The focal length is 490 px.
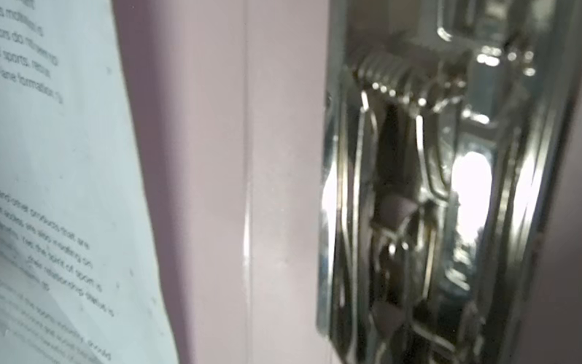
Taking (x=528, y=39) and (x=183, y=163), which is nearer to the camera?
(x=528, y=39)

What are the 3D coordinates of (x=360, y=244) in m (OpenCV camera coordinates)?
(0.012, 0.009, 0.080)

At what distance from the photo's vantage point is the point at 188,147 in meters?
0.103

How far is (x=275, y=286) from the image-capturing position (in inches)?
4.10

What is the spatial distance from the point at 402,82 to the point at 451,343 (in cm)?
4.1

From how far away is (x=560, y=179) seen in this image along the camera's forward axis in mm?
61

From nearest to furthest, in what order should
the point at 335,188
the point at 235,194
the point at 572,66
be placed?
the point at 572,66, the point at 335,188, the point at 235,194

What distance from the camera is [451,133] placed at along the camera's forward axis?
0.066 m

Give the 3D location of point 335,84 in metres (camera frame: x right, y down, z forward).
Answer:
(0.007, -0.014, 0.072)

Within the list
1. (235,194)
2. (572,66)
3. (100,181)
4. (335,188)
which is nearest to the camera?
(572,66)

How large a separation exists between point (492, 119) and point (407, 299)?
32 millimetres

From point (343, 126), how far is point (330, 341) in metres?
0.041

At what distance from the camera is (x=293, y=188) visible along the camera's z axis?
9.0cm

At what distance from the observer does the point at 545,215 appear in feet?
0.209

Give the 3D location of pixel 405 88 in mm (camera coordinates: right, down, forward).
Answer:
(16, -12, 65)

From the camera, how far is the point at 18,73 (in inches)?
5.27

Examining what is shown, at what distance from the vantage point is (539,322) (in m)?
0.071

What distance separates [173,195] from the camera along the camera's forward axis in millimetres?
112

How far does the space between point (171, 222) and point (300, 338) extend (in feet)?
0.122

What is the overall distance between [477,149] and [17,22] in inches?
4.42

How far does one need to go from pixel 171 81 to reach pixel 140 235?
4.3 centimetres

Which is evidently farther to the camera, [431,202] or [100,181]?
[100,181]
